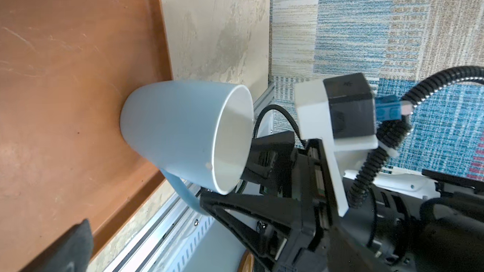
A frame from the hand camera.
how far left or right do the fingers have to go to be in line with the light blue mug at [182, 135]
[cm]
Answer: Left by 1.7 centimeters
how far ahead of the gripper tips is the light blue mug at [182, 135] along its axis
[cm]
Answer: 9.0 centimeters
